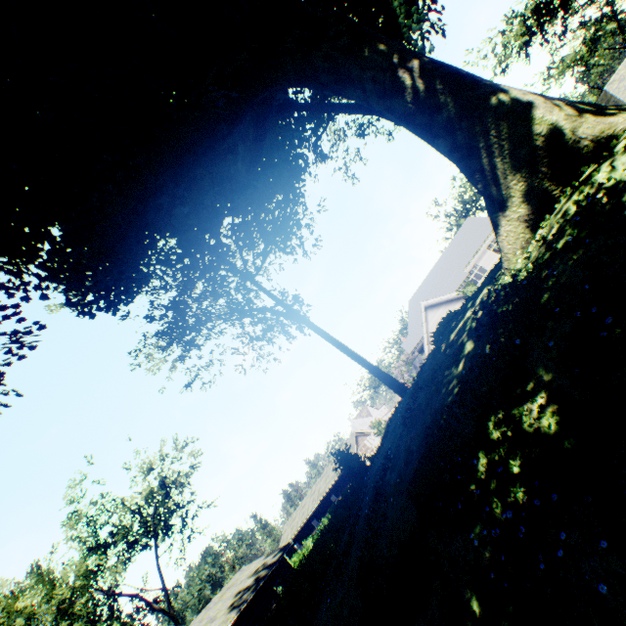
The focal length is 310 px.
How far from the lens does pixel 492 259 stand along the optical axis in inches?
1639

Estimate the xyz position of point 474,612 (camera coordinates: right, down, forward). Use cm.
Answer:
(216, 401, 418)

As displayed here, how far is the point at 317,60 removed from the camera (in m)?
9.52

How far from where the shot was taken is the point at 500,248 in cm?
760

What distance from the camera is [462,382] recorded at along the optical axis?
7230mm

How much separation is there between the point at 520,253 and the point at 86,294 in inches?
620

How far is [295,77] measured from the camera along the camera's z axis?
10297 mm

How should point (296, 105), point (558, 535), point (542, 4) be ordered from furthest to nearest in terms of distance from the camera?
point (542, 4) > point (296, 105) > point (558, 535)

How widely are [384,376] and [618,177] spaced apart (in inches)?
618

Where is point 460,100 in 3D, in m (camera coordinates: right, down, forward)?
(3.55, -5.13, 7.55)

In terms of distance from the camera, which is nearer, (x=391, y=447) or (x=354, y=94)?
(x=354, y=94)

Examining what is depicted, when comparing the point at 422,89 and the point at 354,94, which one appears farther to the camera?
the point at 354,94

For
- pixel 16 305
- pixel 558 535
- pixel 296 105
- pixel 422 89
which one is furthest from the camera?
pixel 296 105

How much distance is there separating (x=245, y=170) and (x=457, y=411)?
1382cm

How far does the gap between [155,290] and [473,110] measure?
19539 millimetres

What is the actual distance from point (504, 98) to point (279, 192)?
517 inches

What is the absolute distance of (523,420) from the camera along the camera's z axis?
16.1 ft

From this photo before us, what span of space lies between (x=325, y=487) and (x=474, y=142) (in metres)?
50.0

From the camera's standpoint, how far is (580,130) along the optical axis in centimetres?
652

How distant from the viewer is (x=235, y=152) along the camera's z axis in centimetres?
1844

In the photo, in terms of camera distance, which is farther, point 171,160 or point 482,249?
point 482,249

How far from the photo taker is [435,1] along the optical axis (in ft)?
43.9

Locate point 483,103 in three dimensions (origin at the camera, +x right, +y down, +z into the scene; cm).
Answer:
(399, -491, 732)
